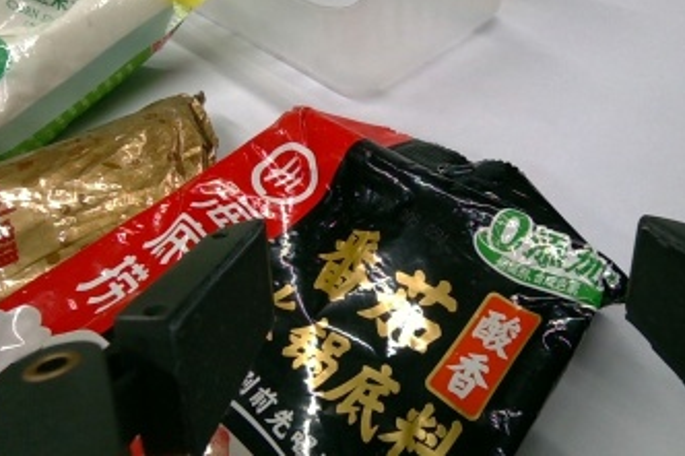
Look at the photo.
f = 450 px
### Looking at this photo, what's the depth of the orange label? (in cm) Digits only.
11.4

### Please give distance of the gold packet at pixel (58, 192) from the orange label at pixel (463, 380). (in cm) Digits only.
16.2

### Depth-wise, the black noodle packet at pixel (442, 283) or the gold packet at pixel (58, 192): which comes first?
black noodle packet

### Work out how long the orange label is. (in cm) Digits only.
3.1

